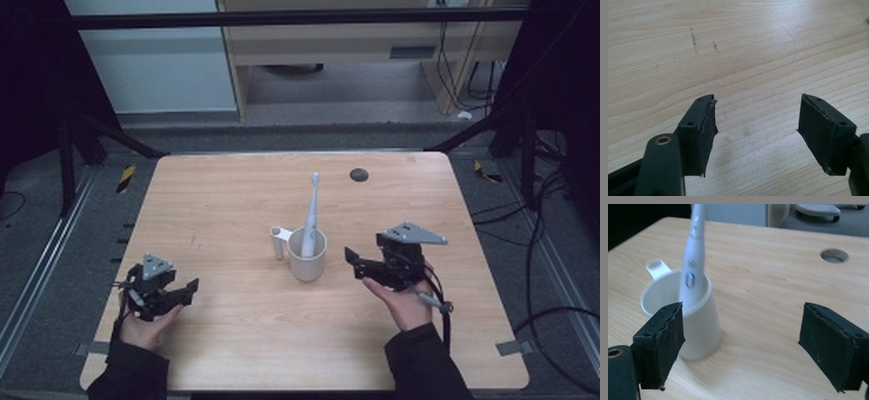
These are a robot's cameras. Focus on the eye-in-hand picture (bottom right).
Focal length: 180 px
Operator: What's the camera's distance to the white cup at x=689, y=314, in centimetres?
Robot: The depth is 16.8 cm.
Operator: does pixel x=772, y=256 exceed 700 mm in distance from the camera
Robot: No.
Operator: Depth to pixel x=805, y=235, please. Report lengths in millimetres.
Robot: Roughly 420 mm from the viewpoint.
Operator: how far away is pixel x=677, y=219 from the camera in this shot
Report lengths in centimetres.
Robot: It's 58.1 cm away.
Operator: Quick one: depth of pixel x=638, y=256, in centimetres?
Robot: Estimated at 43.9 cm.
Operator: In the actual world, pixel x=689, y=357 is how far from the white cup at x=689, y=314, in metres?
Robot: Close to 0.088 m.
